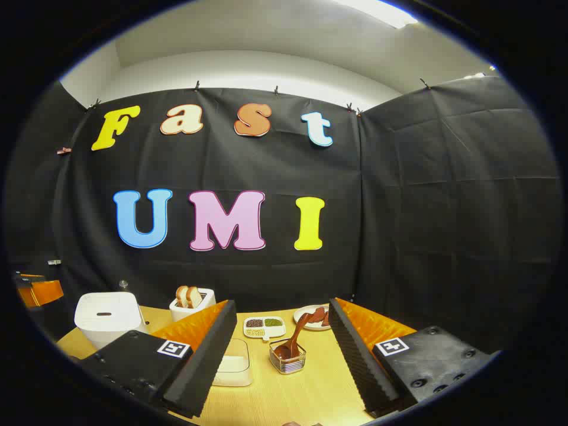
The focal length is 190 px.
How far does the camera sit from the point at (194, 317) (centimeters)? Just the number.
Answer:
10.1
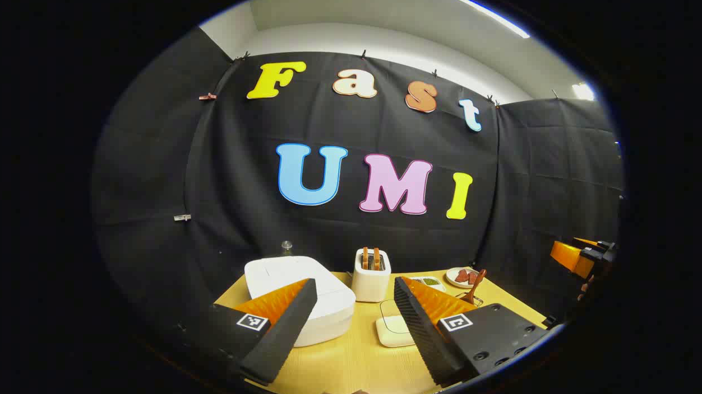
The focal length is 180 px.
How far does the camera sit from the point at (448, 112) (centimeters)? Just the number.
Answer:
81.0
